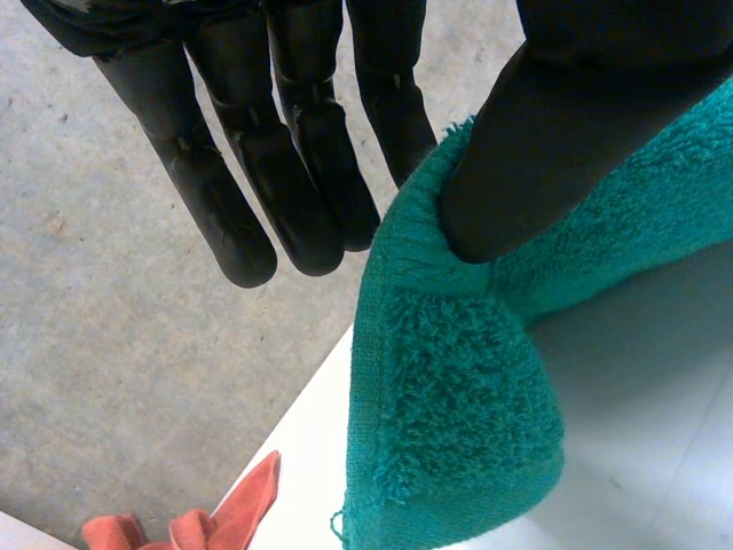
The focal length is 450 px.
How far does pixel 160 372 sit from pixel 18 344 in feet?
0.568

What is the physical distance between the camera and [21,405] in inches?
22.47

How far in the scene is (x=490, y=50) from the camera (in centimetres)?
81.7

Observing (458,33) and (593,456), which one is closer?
(593,456)

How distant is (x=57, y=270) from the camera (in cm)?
58.4

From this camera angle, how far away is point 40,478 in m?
0.579

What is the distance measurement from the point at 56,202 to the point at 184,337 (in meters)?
0.242

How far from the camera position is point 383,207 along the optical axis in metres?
0.748

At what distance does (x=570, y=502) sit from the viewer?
0.785 ft

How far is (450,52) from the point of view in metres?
0.789

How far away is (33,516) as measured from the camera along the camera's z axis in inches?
22.69

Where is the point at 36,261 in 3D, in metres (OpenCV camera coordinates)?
(-0.428, -0.022, 0.576)

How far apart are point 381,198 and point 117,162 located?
39.0cm

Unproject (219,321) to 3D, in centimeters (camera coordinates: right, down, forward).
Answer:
(-21.6, 6.2, 65.5)

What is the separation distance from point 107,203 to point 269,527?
1.513 ft

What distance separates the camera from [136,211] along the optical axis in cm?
61.6

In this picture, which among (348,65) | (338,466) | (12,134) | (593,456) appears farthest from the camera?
(348,65)

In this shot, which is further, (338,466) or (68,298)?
(68,298)

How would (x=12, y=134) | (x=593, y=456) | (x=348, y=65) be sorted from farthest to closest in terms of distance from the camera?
1. (x=348, y=65)
2. (x=12, y=134)
3. (x=593, y=456)

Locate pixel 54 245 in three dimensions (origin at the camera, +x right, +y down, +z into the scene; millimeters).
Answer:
(-409, -43, 583)

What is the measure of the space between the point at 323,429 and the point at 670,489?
0.390 metres

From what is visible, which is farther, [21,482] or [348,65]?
[348,65]

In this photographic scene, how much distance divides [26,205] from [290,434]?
1.487ft
